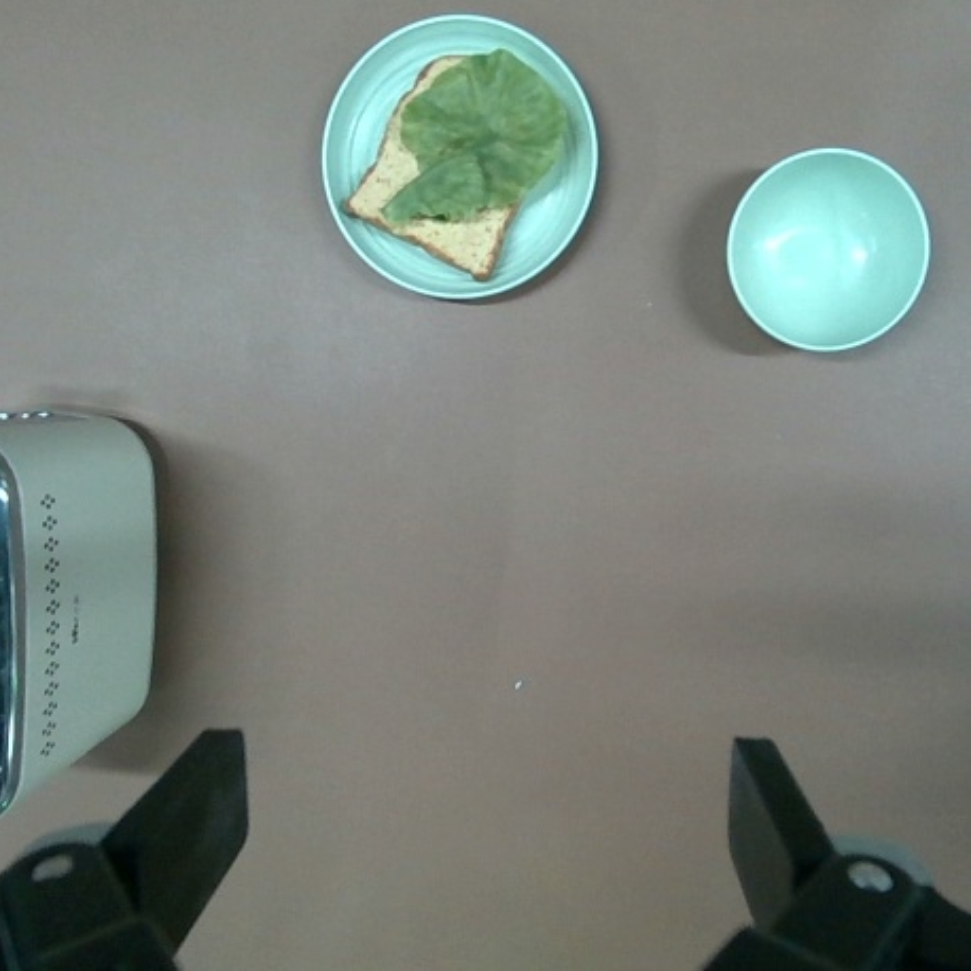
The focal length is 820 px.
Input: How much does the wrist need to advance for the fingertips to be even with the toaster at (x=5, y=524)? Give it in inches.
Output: about 12.0 inches
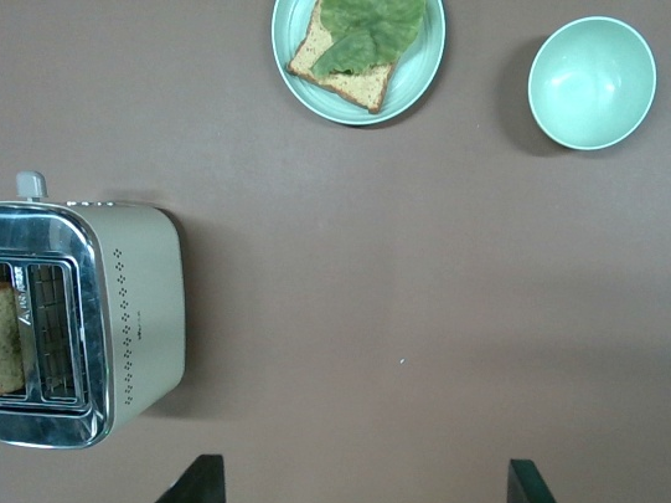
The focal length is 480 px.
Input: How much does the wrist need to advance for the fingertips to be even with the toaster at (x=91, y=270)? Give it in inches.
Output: about 11.6 inches
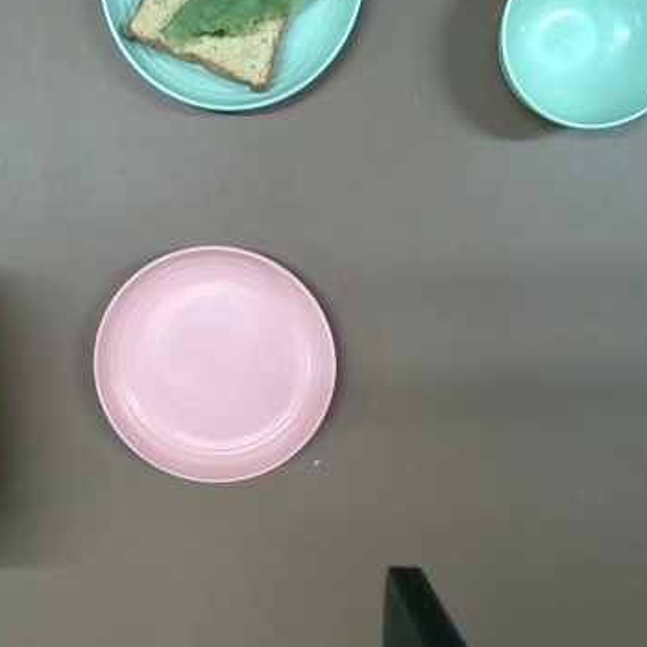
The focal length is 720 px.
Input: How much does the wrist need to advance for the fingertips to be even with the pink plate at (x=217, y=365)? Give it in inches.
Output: about 17.5 inches
